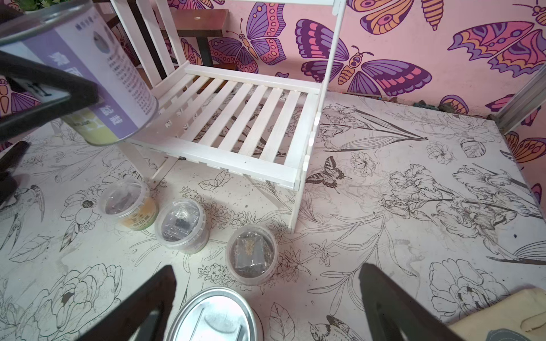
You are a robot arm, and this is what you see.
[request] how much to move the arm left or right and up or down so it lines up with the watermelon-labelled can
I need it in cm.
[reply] left 13.7, then up 10.3
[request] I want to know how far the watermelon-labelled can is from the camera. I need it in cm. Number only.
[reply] 12.7
